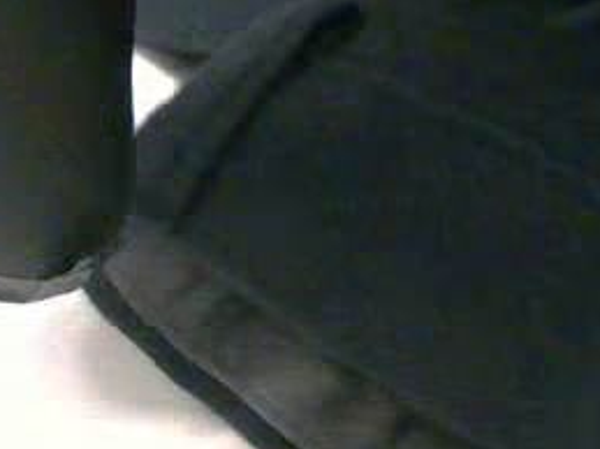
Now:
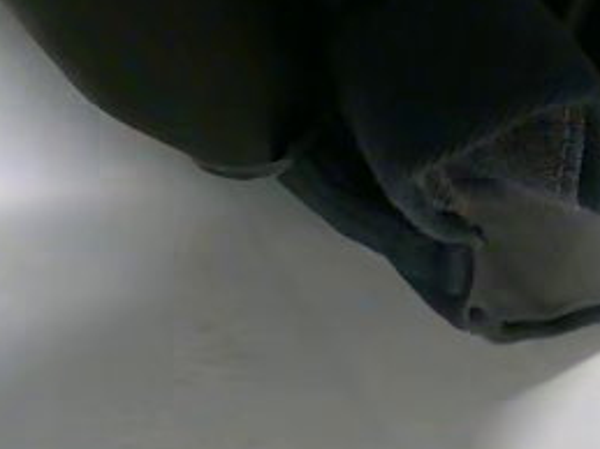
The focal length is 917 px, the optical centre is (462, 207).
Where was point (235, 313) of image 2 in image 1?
out of view
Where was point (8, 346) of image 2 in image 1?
out of view
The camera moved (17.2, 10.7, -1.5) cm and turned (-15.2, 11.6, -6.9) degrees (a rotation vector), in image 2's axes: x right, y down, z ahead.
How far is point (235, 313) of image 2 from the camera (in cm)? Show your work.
Match in image 1: out of view, so can't triangulate
Estimated depth ≈ 17.9 cm
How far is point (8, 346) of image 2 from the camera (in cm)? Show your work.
Match in image 1: out of view, so can't triangulate
Estimated depth ≈ 15.1 cm
